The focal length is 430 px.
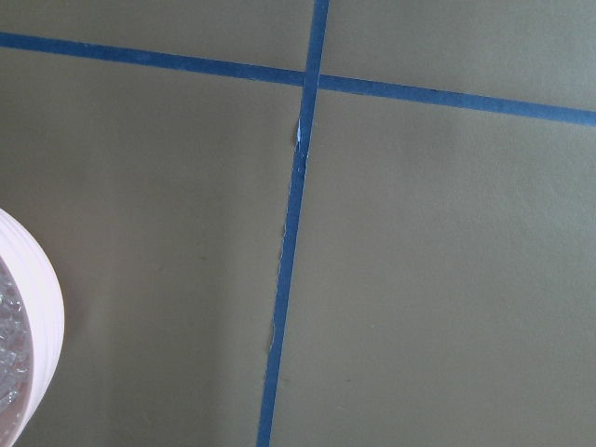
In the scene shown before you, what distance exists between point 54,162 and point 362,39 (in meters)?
0.24

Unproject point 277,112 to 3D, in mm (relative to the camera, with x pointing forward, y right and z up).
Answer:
(308, -16, 79)

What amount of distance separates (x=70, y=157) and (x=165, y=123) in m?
0.07

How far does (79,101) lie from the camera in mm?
307

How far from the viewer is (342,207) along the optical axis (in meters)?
0.32

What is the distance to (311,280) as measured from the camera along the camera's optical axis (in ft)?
1.06

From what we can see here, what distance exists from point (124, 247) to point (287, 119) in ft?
0.50

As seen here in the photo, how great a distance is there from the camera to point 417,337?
1.074 ft

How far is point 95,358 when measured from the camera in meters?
0.33

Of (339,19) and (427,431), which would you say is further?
(427,431)

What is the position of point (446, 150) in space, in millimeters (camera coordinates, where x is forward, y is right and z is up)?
(311, 107, 52)

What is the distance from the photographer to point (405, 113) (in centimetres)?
30.8

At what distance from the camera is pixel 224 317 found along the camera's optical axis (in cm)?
32.5

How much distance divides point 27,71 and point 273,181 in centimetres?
19.1

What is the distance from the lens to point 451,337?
32.7cm

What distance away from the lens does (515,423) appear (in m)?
0.34

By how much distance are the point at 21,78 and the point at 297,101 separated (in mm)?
197

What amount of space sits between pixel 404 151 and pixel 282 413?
0.720ft

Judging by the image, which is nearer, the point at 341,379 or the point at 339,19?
the point at 339,19

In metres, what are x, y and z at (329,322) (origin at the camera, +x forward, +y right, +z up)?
(0.326, 0.023, -0.076)

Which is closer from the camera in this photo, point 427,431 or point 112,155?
point 112,155
